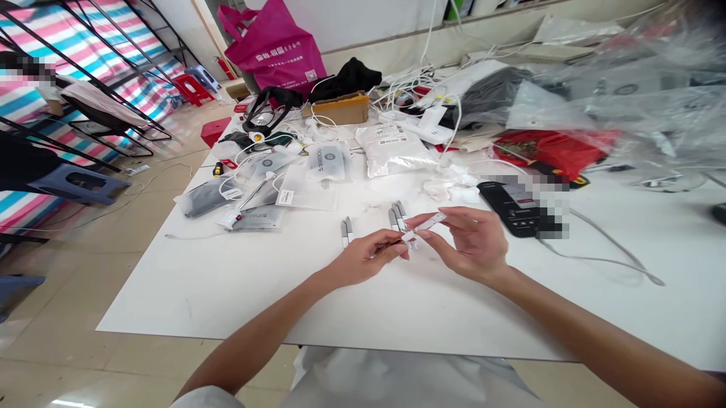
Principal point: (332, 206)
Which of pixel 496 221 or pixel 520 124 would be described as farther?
pixel 520 124

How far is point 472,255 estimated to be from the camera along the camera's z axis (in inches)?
8.69

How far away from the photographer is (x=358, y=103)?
54.6 cm

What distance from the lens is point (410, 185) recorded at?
1.455 ft

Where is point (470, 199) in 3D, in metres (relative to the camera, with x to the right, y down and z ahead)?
(0.302, -0.020, 0.389)

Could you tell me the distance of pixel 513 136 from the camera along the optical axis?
1.428ft

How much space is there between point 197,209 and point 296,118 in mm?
567

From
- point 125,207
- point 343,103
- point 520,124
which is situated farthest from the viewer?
point 125,207

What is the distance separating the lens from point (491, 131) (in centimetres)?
44.8

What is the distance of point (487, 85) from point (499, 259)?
0.578m

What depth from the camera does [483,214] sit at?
0.631 ft

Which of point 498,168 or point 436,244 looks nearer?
point 436,244

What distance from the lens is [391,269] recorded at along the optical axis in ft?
1.013

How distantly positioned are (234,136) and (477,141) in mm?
763

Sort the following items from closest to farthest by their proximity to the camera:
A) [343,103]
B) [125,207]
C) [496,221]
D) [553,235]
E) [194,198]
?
[496,221], [553,235], [194,198], [343,103], [125,207]

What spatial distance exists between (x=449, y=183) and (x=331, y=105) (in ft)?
1.551

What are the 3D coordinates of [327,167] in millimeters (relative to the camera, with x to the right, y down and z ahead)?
(-14, -138, 479)

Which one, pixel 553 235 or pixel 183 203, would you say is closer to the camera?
pixel 553 235

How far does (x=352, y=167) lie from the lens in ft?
1.637

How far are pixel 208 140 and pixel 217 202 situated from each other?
4.195ft

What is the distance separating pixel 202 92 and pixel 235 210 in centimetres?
409.0

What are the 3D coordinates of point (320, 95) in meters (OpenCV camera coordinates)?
(-0.041, -0.506, 0.611)

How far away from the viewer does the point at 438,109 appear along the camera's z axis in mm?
459
